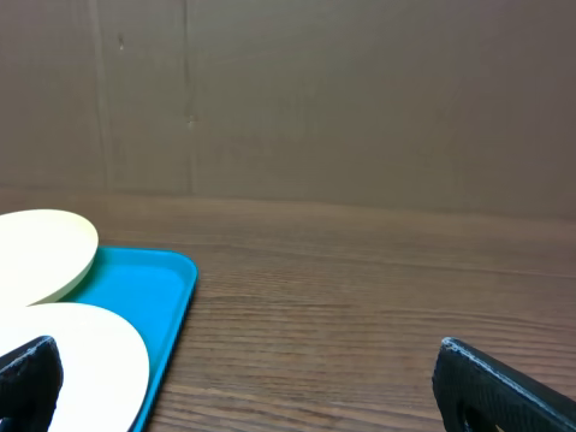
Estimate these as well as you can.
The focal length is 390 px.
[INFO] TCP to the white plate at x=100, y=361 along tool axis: 6 inches
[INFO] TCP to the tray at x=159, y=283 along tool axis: 11 inches
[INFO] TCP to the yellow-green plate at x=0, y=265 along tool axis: 12 inches
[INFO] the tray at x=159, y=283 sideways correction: Left: 4 inches
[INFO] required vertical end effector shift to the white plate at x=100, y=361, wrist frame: Down: 7 inches
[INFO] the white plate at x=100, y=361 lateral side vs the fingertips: Left
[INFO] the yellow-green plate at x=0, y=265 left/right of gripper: Left
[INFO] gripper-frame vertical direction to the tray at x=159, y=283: Down
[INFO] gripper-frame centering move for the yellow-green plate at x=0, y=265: Left: 11 inches, then down: 6 inches
